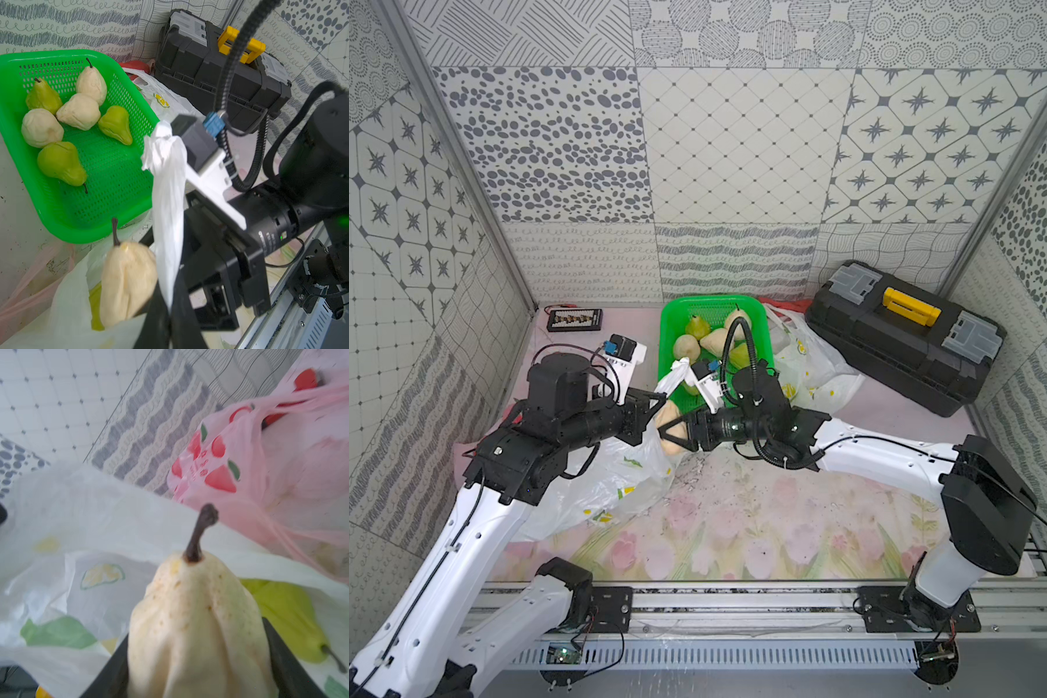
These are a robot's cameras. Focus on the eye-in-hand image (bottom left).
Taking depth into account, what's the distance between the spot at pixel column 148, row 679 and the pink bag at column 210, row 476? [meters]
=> 0.263
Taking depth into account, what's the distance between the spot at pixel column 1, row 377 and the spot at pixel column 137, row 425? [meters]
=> 0.238
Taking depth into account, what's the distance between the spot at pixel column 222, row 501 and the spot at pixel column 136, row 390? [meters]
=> 0.324
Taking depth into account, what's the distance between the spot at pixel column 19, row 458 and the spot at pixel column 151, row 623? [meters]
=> 0.524
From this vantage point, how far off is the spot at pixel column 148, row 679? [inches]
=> 2.5
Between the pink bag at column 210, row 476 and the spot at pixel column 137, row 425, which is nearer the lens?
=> pink bag at column 210, row 476
